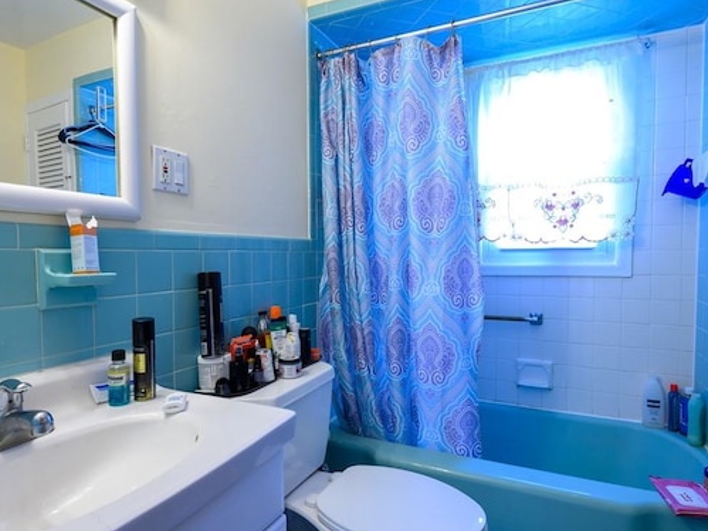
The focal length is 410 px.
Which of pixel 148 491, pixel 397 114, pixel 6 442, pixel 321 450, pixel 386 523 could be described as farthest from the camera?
pixel 397 114

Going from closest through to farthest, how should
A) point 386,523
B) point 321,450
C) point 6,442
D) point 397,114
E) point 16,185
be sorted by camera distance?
point 6,442 → point 16,185 → point 386,523 → point 321,450 → point 397,114

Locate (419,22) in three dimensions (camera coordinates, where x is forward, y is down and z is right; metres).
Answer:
(1.72, -1.01, 0.27)

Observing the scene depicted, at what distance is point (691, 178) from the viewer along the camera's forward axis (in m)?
1.65

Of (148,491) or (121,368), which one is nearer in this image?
(148,491)

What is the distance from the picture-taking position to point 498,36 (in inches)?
71.6

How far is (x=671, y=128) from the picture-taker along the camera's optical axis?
1775 mm

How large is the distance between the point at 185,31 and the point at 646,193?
191cm

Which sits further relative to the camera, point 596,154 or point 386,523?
point 596,154

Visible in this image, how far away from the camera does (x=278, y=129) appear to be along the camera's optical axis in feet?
5.16

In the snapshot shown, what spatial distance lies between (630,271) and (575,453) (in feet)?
2.87

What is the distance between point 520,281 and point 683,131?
3.00ft

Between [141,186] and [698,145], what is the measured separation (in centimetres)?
213

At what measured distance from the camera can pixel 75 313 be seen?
903mm

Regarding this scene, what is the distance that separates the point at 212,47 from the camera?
4.19 ft

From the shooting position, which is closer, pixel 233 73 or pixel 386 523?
pixel 386 523

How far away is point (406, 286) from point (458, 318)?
0.78 feet

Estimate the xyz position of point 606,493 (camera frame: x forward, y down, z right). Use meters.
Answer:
(1.20, 0.67, 0.75)

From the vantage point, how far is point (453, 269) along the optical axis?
1.53 meters

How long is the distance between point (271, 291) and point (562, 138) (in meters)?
1.51

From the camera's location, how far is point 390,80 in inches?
64.8

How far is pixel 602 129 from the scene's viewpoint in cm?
187

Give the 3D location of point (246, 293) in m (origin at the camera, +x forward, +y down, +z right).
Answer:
(1.38, 0.09, -0.36)
